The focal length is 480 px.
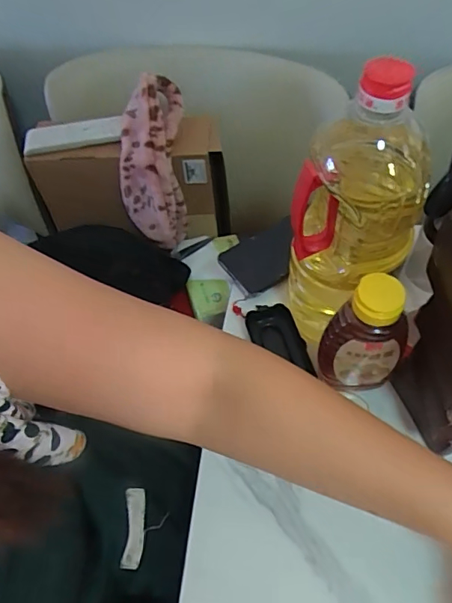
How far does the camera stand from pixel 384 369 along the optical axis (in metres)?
0.46

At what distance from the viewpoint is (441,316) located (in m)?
0.41

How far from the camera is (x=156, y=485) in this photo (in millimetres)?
512

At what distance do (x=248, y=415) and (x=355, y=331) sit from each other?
0.469ft

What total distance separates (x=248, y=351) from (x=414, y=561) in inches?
10.11

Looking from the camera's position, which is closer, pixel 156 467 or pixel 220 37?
pixel 156 467

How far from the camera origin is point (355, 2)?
533mm

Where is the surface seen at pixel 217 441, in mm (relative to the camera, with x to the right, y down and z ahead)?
(-6, 98, 339)

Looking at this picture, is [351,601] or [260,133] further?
[260,133]

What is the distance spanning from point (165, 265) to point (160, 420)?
41.7 cm

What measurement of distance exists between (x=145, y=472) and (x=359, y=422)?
0.912 feet

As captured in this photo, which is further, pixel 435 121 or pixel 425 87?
pixel 435 121

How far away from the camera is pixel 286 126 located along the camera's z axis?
80.5 cm

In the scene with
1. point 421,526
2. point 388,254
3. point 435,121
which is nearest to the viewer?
point 421,526

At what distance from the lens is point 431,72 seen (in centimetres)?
69.6

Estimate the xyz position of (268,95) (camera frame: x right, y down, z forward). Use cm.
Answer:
(6.7, -32.8, 76.7)

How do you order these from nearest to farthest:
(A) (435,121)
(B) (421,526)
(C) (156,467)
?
(B) (421,526) < (C) (156,467) < (A) (435,121)

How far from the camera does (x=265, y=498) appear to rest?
0.46 m

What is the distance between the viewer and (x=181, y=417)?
328 mm

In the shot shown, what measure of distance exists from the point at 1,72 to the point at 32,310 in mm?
658

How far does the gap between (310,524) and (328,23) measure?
57.1cm

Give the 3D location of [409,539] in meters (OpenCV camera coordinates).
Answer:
(0.165, 0.215, 0.434)

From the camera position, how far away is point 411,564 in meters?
0.42
